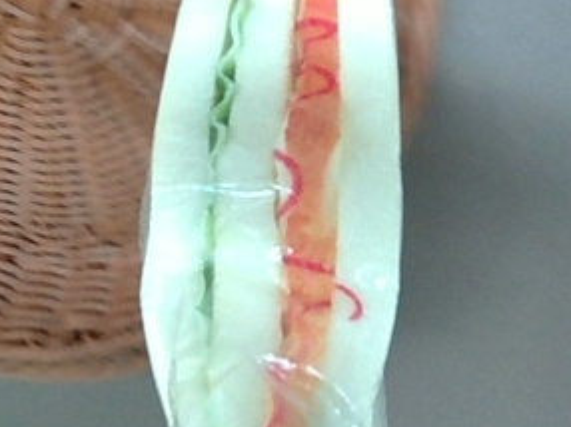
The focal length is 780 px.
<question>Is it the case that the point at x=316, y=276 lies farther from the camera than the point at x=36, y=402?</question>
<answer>No.</answer>
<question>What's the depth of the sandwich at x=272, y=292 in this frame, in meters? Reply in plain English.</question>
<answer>Somewhere near 0.144 m.</answer>
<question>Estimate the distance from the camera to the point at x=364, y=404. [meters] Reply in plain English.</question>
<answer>It's roughly 0.144 m from the lens.</answer>
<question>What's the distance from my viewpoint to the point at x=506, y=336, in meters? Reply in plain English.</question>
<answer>0.320 m from the camera.</answer>
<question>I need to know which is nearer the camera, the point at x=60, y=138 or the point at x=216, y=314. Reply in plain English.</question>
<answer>The point at x=216, y=314 is the nearer one.</answer>
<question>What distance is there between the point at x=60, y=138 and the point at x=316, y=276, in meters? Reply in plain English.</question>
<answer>Just about 0.194 m.</answer>
